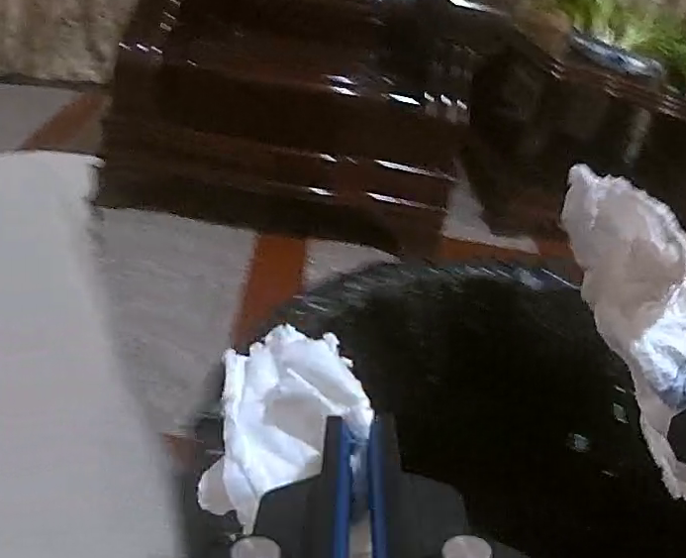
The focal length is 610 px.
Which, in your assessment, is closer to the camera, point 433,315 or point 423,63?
point 433,315

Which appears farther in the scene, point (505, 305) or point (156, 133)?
point (156, 133)

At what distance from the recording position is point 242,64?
4.030 feet

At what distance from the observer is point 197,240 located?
4.258 feet

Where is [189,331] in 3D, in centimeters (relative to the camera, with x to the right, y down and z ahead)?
(-27.4, 9.3, 106.2)

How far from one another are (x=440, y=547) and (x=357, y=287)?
0.842 ft

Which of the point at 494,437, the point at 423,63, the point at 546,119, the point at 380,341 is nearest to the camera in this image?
the point at 380,341

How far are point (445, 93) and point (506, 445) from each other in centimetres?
98.1

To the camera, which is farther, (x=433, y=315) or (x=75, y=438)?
(x=433, y=315)

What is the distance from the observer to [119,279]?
1.14m

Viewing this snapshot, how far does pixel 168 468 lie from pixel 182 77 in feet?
3.55

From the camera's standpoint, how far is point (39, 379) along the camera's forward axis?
10.99 inches

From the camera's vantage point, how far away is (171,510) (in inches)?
9.38

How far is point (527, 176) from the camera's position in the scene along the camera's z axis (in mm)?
1517

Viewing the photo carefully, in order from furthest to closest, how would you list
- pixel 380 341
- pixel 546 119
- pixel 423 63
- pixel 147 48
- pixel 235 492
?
pixel 546 119 > pixel 423 63 > pixel 147 48 > pixel 380 341 > pixel 235 492

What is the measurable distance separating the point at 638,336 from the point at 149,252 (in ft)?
3.85

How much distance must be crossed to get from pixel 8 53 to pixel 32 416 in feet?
7.08

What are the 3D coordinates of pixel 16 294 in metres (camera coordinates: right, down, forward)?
(-0.193, 0.009, 0.324)

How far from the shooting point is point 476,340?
38.2 centimetres

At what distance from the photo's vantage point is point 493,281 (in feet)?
1.22

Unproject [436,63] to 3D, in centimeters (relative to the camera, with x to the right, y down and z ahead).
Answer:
(19.6, -45.7, 123.1)

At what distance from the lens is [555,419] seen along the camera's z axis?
39.3 cm

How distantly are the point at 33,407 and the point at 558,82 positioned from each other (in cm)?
140.9
